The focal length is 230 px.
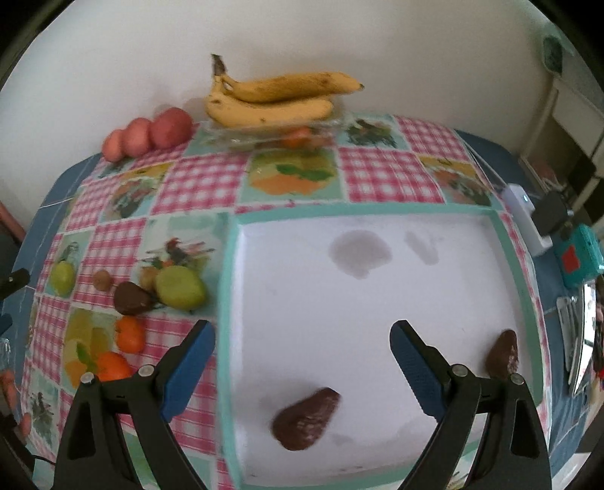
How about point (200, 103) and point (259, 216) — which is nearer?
point (259, 216)

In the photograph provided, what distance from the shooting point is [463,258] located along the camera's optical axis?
19.4 cm

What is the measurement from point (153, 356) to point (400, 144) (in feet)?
1.339

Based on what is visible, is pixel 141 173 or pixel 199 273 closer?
pixel 199 273

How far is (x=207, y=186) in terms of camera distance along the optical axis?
0.252 m

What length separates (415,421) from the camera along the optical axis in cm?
13.2

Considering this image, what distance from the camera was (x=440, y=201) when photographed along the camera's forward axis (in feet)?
0.744

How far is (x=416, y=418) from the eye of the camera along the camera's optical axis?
133mm

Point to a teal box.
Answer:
(581, 256)

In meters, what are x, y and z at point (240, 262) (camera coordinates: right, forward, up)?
(-0.053, 0.199, -0.003)

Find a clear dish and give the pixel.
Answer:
(264, 136)

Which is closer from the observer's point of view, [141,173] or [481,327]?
[481,327]

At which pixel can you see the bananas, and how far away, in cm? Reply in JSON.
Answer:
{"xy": [272, 96], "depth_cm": 24.5}

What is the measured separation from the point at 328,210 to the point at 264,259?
7.0 centimetres

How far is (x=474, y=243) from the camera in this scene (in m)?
0.202

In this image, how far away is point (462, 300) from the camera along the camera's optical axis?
17.5cm

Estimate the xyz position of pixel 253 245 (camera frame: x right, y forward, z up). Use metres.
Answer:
(-0.044, 0.209, 0.012)

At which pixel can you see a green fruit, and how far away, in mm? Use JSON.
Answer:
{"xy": [180, 288], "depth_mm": 164}

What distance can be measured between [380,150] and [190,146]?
0.974ft

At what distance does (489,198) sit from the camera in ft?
0.763

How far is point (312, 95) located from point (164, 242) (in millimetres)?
257
